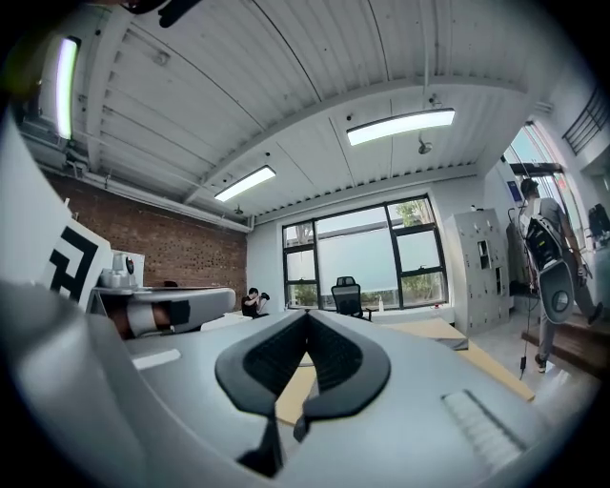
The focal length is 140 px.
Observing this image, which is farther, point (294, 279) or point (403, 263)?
point (294, 279)

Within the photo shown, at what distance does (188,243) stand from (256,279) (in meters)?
1.819

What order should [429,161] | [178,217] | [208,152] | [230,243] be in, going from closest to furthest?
1. [208,152]
2. [429,161]
3. [178,217]
4. [230,243]

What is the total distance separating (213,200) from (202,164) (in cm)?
114.1

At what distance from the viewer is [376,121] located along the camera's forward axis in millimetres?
1027

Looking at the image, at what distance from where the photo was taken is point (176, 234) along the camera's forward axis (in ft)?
7.257

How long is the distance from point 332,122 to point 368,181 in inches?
58.43

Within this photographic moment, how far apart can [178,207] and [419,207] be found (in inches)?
180.95

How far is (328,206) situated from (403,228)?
1.588 metres

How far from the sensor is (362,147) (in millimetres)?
1728

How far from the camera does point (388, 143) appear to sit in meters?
1.620

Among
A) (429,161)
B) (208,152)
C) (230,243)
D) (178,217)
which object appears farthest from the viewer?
(230,243)

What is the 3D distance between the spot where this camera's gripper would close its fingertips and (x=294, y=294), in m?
3.463

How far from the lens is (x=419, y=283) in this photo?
2225 millimetres

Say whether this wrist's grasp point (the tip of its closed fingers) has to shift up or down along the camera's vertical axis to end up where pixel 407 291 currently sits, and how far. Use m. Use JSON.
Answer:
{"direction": "down", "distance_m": 0.895}

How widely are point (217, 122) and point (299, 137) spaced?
3.195 ft

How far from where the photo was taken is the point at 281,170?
6.966 ft

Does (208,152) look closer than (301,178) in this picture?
Yes

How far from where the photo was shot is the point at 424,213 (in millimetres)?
2379

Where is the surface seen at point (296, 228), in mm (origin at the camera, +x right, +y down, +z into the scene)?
(-333, -311, 3617)

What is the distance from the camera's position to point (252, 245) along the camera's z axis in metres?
3.777

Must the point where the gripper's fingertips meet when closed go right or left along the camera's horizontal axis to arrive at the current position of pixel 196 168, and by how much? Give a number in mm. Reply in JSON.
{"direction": "left", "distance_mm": 1724}

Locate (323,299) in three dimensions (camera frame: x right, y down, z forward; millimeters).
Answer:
(296, 1296, 2986)

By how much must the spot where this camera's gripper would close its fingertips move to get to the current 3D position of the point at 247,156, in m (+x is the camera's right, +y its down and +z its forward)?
(-0.752, -1.068, 1.406)

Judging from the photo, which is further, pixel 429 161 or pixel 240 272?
pixel 240 272

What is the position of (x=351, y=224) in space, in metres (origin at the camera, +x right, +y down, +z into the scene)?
(0.897, -0.349, 3.040)

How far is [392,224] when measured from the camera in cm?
263.6
